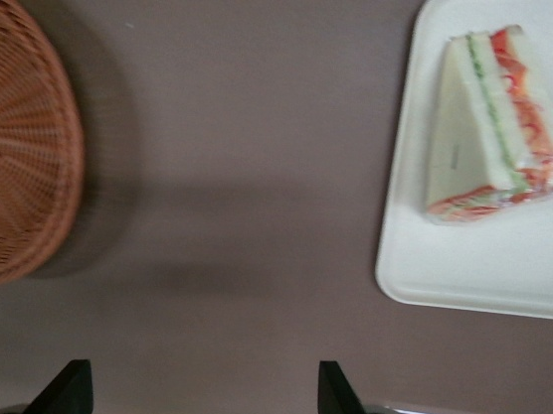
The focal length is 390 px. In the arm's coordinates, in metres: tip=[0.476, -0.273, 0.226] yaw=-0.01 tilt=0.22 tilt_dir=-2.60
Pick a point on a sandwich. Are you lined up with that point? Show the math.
Sandwich: pixel (489, 124)
Going straight down, the gripper lands at: (266, 233)
Gap right in the image: about 0.159 m
Gap up in the image: about 0.100 m
Image right, in the arm's axes = (cos(yaw), sin(yaw)) = (cos(-0.01), sin(-0.01)) = (1.000, -0.010)
Image up, in the arm's axes = (-sin(yaw), cos(yaw)) = (0.010, 1.000)
Move = gap right * image right + gap up * image up = 0.159 * (1.000, -0.010) + 0.100 * (0.010, 1.000) = (0.160, 0.098) m
New position = tip + move = (0.476, -0.273) + (0.160, 0.098) = (0.636, -0.175) m
Distance to move = sqrt(0.160^2 + 0.098^2) = 0.188 m
Lined up (within 0.02 m)? 0.188 >= 0.02, so no
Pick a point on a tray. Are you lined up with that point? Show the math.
Tray: pixel (459, 268)
Going straight down, the gripper lands at: (266, 233)
Gap right in the image: about 0.178 m
Gap up in the image: about -0.026 m
Image right, in the arm's axes = (cos(yaw), sin(yaw)) = (cos(-0.01), sin(-0.01)) = (1.000, -0.010)
Image up, in the arm's axes = (-sin(yaw), cos(yaw)) = (0.010, 1.000)
Move = gap right * image right + gap up * image up = 0.178 * (1.000, -0.010) + (-0.026) * (0.010, 1.000) = (0.178, -0.028) m
New position = tip + move = (0.476, -0.273) + (0.178, -0.028) = (0.654, -0.301) m
Distance to move = sqrt(0.178^2 + (-0.028)^2) = 0.180 m
Lined up (within 0.02 m)? 0.180 >= 0.02, so no
